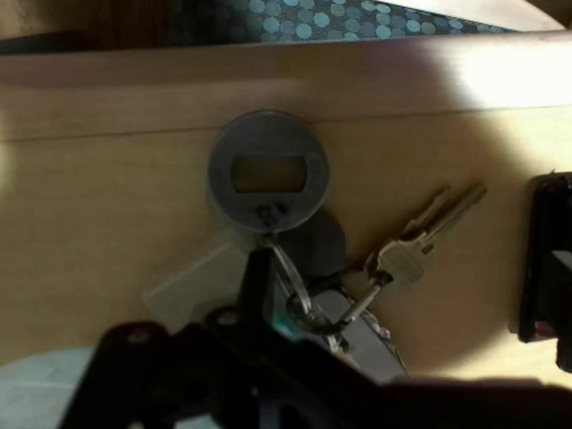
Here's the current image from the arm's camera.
distance between the table at (79,205) and the round grey fob at (267,207) ... 7.1 centimetres
camera range to the table at (79,205) ... 19.3 centimetres
point-to-point distance the spot at (464,154)–the spot at (48,228) ... 16.6 centimetres
the round grey fob at (267,207) depth ... 19.6 centimetres
